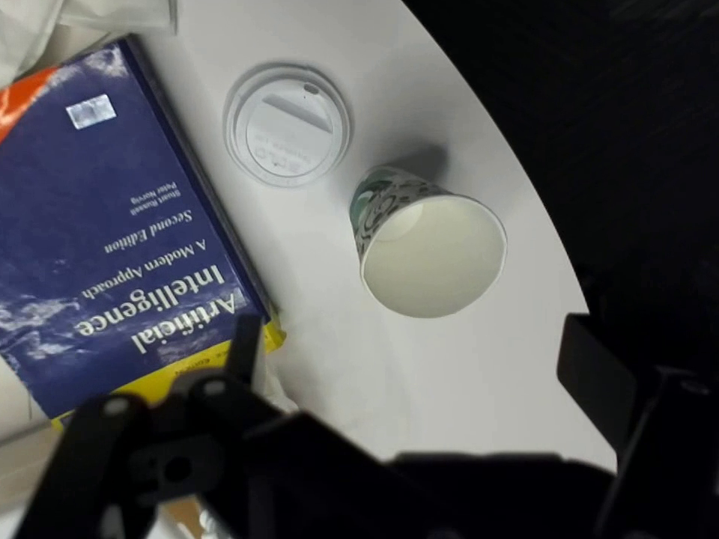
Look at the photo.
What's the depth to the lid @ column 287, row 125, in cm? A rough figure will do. ~37 cm
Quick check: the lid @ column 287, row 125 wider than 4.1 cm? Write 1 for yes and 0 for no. 1
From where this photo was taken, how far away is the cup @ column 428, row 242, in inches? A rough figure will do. ~14 in
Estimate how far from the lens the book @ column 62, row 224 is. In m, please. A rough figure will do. ~0.35 m
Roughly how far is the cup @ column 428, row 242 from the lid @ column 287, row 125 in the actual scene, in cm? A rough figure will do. ~12 cm
